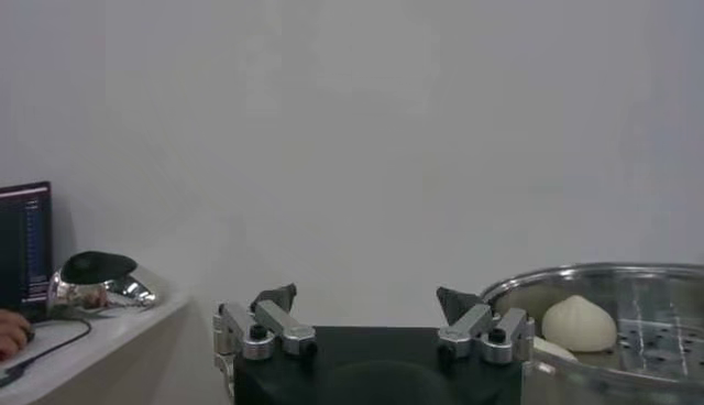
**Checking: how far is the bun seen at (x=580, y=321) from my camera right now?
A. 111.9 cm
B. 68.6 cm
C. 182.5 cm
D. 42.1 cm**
D. 42.1 cm

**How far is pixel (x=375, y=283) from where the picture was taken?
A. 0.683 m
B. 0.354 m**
A. 0.683 m

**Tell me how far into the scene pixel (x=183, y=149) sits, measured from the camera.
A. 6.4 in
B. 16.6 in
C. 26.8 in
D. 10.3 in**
C. 26.8 in

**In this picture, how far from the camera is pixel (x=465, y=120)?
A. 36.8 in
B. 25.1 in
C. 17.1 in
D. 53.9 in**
B. 25.1 in

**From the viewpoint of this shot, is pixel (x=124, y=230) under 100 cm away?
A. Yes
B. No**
A. Yes

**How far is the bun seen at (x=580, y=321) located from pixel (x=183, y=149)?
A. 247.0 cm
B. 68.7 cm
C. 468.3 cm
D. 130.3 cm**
B. 68.7 cm

